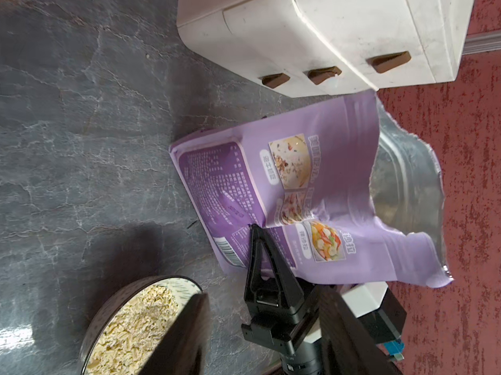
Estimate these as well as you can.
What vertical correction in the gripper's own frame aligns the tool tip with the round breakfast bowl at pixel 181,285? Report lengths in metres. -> 0.135m down
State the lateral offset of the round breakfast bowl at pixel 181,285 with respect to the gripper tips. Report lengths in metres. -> 0.080m to the left
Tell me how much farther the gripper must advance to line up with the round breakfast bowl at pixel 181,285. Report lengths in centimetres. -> 11.5cm
